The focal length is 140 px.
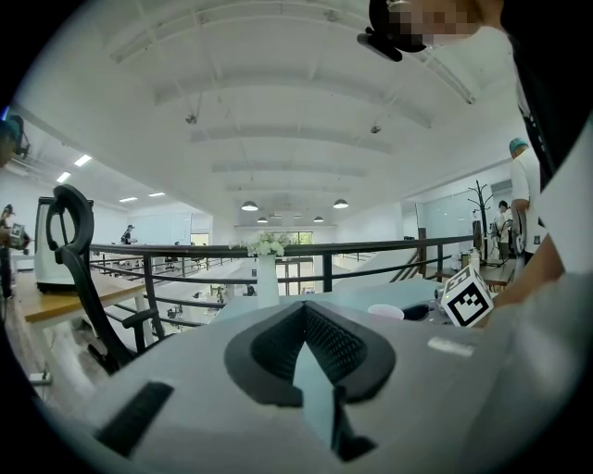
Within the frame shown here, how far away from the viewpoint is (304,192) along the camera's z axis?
5.916 meters

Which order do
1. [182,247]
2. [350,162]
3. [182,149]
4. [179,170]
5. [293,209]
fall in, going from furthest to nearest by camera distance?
[293,209], [350,162], [179,170], [182,149], [182,247]

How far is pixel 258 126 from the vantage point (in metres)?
2.846

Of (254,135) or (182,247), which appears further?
(254,135)

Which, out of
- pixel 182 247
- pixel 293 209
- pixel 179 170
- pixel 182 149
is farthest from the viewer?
pixel 293 209

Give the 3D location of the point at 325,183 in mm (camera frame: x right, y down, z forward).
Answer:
(999, -2114, 5668)

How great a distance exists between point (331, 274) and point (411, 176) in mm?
4028

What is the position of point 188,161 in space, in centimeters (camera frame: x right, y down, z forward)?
(-343.2, -218.8, 325.7)

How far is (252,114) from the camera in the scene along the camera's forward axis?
8.002 ft

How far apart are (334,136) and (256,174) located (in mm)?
2930

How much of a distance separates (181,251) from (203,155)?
13.856ft

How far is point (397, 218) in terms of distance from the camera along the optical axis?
4.096 m

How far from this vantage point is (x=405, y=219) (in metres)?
4.796

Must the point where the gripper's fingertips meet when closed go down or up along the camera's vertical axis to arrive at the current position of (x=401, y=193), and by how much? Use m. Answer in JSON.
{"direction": "up", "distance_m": 1.245}

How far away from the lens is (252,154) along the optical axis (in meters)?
3.838

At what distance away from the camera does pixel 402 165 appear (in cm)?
336.7

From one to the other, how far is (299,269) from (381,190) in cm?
623.1

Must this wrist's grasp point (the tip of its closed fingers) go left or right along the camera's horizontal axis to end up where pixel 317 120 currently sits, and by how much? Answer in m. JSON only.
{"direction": "right", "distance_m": 0.354}

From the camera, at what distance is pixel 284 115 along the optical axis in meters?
2.589

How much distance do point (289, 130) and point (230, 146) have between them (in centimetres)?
174.0

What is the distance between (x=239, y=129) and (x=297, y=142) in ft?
5.195

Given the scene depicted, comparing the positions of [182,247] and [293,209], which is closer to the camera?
[182,247]

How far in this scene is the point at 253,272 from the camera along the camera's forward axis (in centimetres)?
784.7

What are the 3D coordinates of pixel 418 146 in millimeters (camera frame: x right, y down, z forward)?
(3053, -2291, 2668)

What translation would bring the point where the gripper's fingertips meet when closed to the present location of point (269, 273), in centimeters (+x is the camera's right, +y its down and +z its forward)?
(-14.2, 11.0, 43.8)

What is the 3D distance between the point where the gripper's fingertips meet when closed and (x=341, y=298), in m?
0.645

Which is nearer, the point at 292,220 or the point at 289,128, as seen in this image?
the point at 289,128
